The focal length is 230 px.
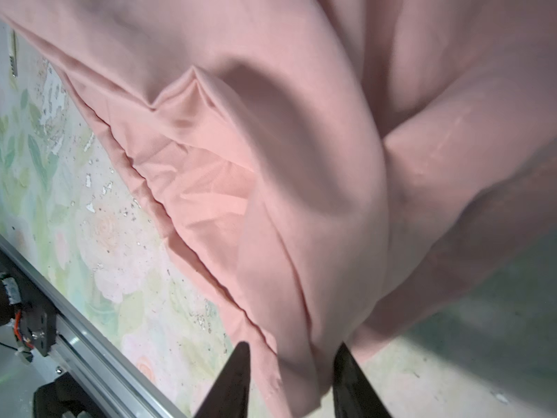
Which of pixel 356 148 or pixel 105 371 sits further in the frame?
pixel 105 371

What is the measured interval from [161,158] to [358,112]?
13.9 cm

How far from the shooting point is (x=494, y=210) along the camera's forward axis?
0.089 meters

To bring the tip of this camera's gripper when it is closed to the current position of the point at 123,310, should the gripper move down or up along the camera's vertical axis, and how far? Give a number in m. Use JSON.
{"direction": "down", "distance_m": 0.040}

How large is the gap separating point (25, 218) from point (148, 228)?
26.2cm

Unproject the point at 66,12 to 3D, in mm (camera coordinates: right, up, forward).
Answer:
(-133, 116, 156)

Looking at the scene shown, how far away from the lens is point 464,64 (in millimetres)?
85

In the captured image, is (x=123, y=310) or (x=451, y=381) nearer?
(x=451, y=381)

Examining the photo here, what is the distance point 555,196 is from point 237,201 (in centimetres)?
13.4

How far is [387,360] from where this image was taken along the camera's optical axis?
0.115m

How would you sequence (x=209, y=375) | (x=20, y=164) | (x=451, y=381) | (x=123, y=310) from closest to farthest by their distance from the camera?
1. (x=451, y=381)
2. (x=209, y=375)
3. (x=123, y=310)
4. (x=20, y=164)

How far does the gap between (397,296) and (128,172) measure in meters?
0.207

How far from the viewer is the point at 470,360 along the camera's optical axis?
0.098 meters

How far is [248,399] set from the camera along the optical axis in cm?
7.0

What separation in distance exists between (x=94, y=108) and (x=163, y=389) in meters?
0.241

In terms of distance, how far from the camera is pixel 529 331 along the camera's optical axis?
89 millimetres

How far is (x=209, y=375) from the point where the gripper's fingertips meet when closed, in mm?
124

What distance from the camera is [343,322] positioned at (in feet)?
0.272

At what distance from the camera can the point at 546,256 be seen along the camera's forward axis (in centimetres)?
8.5

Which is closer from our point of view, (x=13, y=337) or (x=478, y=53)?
(x=478, y=53)

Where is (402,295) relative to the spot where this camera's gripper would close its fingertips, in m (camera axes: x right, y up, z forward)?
(0.056, 0.015, 0.014)

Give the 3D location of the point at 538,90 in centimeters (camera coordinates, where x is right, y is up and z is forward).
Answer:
(8.0, 3.4, 7.1)

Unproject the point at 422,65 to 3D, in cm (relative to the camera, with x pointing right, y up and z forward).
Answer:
(5.4, 5.0, 8.8)

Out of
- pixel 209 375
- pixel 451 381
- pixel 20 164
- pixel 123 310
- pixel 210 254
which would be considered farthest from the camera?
pixel 20 164

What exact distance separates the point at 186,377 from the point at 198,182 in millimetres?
155

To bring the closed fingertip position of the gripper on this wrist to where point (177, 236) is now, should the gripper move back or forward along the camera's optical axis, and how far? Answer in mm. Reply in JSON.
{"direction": "forward", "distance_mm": 81}

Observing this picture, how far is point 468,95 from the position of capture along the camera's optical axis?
2.97 inches
